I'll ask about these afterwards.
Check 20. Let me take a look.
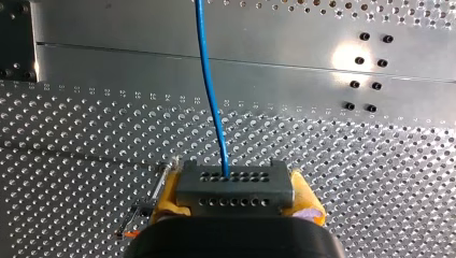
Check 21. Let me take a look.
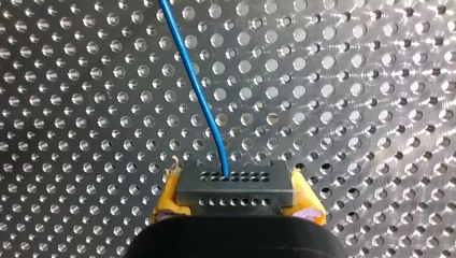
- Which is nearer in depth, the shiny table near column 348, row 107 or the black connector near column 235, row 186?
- the black connector
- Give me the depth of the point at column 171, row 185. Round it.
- 12 centimetres
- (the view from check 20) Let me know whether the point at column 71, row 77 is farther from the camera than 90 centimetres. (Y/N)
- N
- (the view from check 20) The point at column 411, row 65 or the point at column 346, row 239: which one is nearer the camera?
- the point at column 411, row 65
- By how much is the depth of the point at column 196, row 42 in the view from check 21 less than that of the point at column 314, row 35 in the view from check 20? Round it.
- 17 centimetres
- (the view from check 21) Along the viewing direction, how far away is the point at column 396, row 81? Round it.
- 23 centimetres
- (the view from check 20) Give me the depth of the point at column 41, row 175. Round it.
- 47 centimetres
